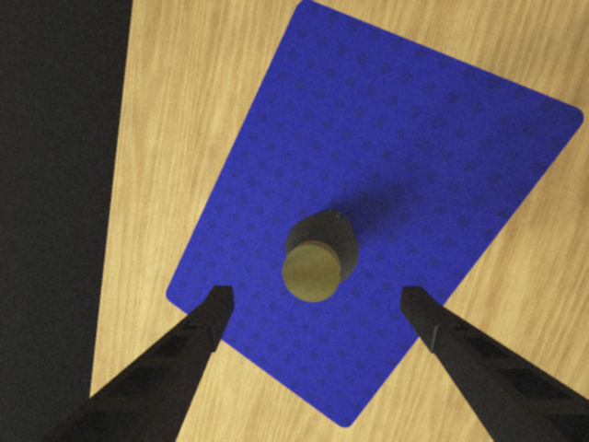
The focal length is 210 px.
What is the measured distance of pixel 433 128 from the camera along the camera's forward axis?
241 mm

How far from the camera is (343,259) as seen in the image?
0.432 feet

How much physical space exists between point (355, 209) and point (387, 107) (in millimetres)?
125

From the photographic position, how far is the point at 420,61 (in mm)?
239

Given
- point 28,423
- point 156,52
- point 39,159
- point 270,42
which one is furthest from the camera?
point 28,423

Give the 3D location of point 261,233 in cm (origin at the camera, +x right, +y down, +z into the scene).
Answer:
(-4.6, 1.7, 29.8)

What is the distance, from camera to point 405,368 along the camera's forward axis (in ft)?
0.888

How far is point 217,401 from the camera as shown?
0.339 metres

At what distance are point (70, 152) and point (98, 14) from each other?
261mm

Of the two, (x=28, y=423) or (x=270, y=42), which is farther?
(x=28, y=423)

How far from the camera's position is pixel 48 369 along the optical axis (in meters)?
0.461

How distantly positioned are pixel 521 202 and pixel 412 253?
12.1 cm

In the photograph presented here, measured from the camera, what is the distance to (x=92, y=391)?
0.400 m

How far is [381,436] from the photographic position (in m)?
0.285

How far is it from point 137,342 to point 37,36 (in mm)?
515

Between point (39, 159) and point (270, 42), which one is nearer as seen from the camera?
point (270, 42)

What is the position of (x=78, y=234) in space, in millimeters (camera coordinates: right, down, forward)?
(-459, 28, 453)
